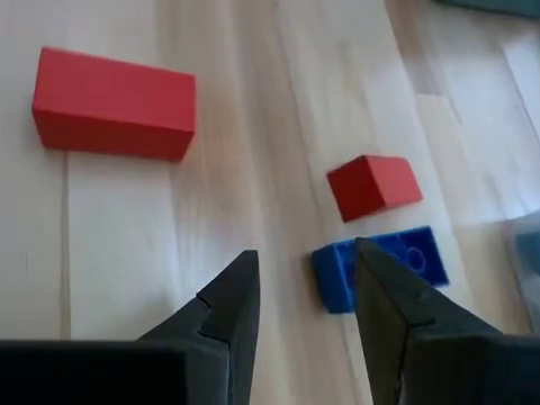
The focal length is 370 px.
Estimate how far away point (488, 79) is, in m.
0.300
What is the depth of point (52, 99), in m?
0.133
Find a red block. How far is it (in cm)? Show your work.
Pixel: (114, 107)
Endpoints: (34, 95), (195, 119)
Apparent size = sqrt((195 - 34)^2 + (119 - 95)^2) = 163 px
Physical size ≈ 5.9 cm
Depth = focal length * physical size / apparent size = 370 * 5.9 / 163 = 13.4 cm
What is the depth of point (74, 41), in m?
0.176
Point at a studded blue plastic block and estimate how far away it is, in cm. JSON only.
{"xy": [410, 245], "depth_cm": 18.9}
